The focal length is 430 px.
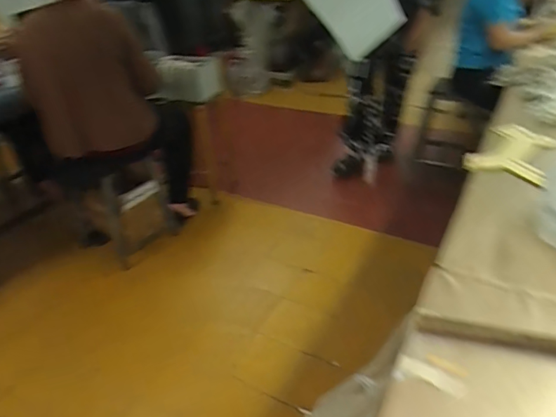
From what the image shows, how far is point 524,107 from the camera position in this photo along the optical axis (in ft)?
4.337

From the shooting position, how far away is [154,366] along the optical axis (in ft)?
4.805

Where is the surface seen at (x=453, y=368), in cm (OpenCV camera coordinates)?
(23.2, 21.3, 57.3)

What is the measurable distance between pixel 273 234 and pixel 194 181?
776 mm

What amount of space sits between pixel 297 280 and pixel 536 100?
1.051m

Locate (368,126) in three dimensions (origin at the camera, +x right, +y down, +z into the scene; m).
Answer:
(0.491, -0.443, 2.332)

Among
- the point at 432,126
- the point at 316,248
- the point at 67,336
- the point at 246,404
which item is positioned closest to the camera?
the point at 246,404

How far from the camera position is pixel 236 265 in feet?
5.983

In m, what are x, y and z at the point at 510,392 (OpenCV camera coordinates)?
(0.289, 0.230, 0.543)

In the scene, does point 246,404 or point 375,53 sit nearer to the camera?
point 246,404

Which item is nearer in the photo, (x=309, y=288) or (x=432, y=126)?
(x=309, y=288)

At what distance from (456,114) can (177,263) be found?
1.892 meters

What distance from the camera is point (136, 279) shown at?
1.760 m

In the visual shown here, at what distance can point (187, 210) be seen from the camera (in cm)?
204.1

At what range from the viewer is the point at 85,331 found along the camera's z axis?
1.548m

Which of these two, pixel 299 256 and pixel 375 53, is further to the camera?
pixel 375 53

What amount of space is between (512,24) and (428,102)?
552 millimetres

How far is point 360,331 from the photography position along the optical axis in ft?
5.343

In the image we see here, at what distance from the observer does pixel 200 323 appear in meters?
1.617

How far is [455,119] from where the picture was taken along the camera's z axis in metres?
2.641

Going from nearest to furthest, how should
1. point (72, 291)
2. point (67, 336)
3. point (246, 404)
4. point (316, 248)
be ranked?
1. point (246, 404)
2. point (67, 336)
3. point (72, 291)
4. point (316, 248)

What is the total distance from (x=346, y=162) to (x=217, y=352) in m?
1.352

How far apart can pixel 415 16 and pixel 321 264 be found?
122.4cm
